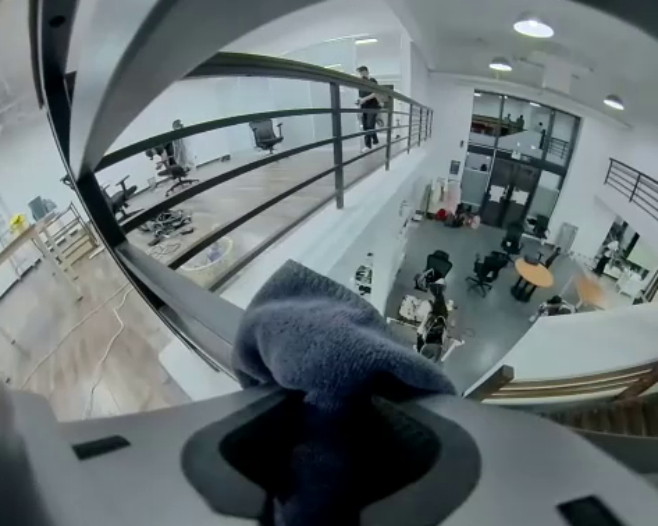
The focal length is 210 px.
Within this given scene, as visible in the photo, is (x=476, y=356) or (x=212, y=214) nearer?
(x=212, y=214)

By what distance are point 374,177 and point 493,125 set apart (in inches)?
262.32

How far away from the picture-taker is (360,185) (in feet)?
6.82

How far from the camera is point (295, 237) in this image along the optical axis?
52.98 inches

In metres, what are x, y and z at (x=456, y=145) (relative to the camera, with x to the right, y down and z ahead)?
(4.277, -4.001, 6.005)

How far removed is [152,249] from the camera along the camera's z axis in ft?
5.65

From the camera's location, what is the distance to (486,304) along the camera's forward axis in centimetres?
423.5

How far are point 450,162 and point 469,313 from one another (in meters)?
5.28

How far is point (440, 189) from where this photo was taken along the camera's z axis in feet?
22.89

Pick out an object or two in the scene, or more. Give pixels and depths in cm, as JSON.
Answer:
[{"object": "handrail", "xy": [337, 146], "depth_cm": 135.8}, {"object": "cloth", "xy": [320, 345], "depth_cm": 8.5}]

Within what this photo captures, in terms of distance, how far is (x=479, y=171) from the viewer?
6214mm

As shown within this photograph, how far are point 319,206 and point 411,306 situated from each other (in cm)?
261.5

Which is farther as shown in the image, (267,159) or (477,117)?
(477,117)

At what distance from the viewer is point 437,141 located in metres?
6.23

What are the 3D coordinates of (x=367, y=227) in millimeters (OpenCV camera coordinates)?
(270, -248, 1442)

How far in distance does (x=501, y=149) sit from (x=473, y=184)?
1561 mm

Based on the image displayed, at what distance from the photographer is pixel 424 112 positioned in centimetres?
465.8

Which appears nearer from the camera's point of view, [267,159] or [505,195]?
[267,159]
